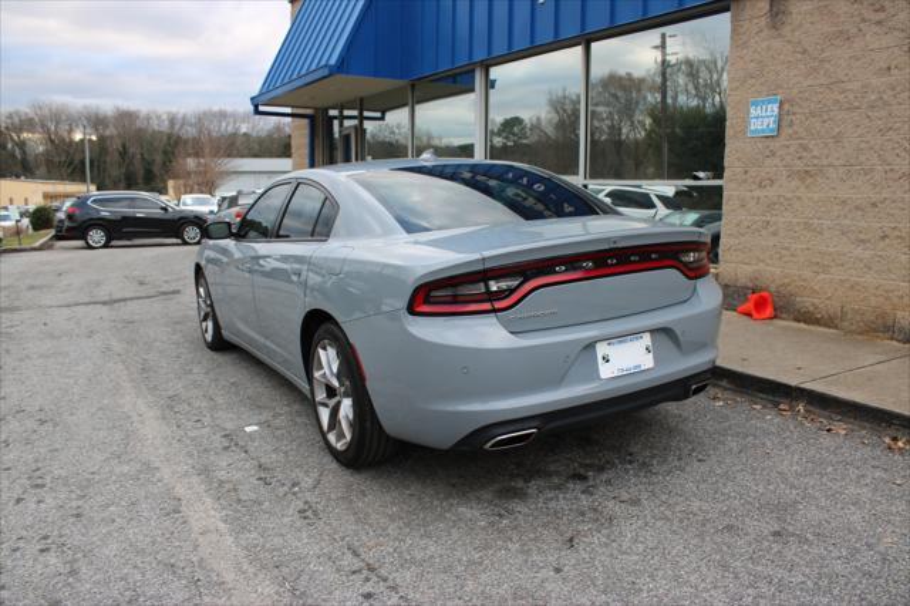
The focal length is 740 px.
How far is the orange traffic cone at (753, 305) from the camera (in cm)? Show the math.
Endpoints: (736, 308), (774, 308)
Actual span ≈ 35.0 cm
Span in pixels = 774 - 736 = 38 px
Distance from the camera = focal length · actual span / span in pixels = 740 · 35.0 / 38 = 681.6 cm
